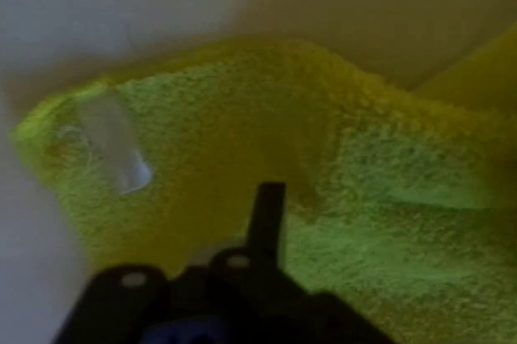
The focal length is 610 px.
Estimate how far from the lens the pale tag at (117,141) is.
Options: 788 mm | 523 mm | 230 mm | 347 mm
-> 230 mm
